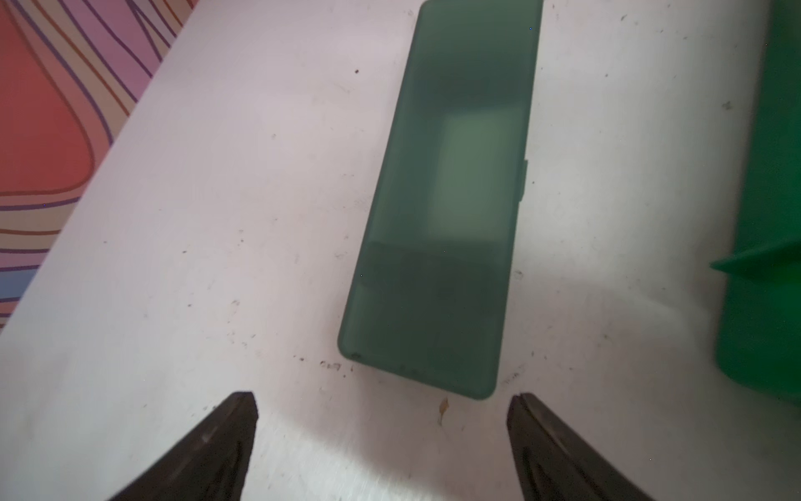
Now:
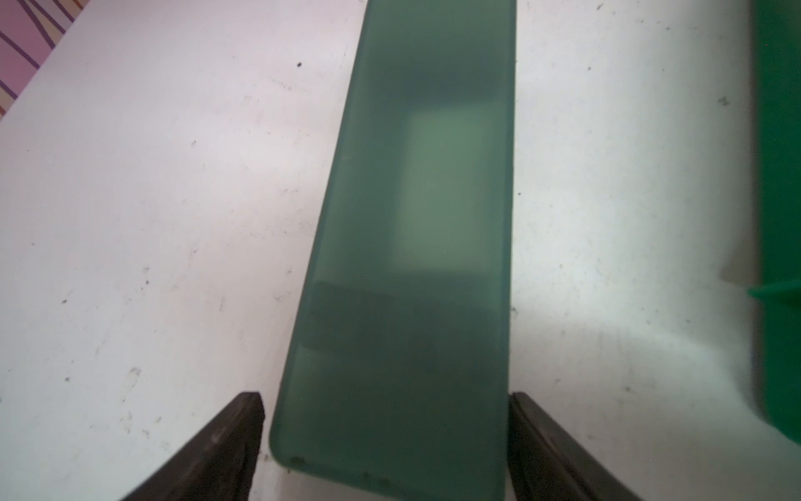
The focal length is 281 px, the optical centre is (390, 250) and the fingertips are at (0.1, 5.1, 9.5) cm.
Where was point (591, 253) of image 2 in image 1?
[589, 232]
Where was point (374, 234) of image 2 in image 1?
[414, 211]
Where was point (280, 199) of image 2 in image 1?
[340, 182]
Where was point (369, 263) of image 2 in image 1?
[409, 232]
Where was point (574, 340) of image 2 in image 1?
[566, 298]
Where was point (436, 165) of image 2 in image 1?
[465, 158]
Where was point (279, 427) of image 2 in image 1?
[344, 334]
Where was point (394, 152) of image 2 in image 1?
[432, 147]
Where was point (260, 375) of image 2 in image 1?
[325, 309]
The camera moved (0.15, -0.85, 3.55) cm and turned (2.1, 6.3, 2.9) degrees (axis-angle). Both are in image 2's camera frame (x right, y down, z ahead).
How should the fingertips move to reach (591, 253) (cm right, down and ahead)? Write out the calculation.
Same point in image 1: (589, 232)
Lens distortion: small
Without the rotation = (589, 232) rotated by (-2.1, -6.3, -2.9) degrees = (545, 235)
Disparity in x = 545 - 591 = -46 px
Pixels from centre = 545 - 390 = 155 px
Depth = (focal length * move right - pixels from centre * move ahead) / disparity = (281 * 0.15 - 155 * 3.55) / (-46) = (42.15 - 550.25) / (-46) = -508.1 / (-46) = 11.0 cm
Right of the camera = (x - centre x) * depth / focal length = (591 - 390) * 11.0 / 281 = 7.9 cm
Down from the camera = (y - centre y) * depth / focal length = (253 - 250) * 11.0 / 281 = 0.1 cm
From the fingertips = (right, down, depth) - fingertips = (7.9, 0.1, 11.0) - (0.1, 5.1, 9.5) = (7.8, -5.0, 1.5) cm
Between the fingers? no
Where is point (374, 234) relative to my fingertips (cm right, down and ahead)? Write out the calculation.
Same point in image 1: (414, 211)
Lens distortion: small, but non-square pixels can throw off triangulation
Depth: about 11.5 cm
Right of the camera = (x - centre x) * depth / focal length = (374 - 390) * 11.5 / 281 = -0.7 cm
Down from the camera = (y - centre y) * depth / focal length = (234 - 250) * 11.5 / 281 = -0.7 cm
From the fingertips = (right, down, depth) - fingertips = (-0.7, -0.7, 11.5) - (0.1, 5.1, 9.5) = (-0.8, -5.8, 2.0) cm
Between the fingers? no
